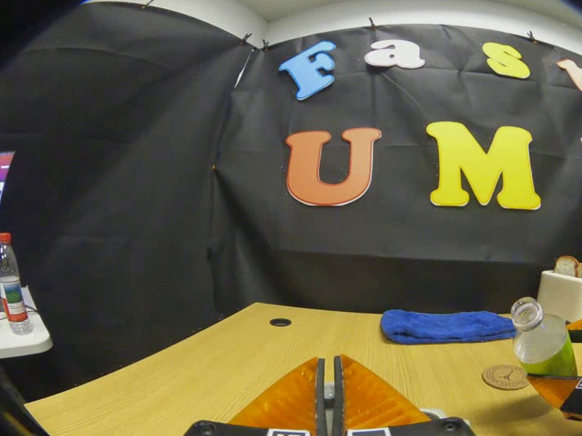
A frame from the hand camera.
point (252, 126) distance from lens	91 cm
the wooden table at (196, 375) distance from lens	29 cm
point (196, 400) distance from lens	23 cm
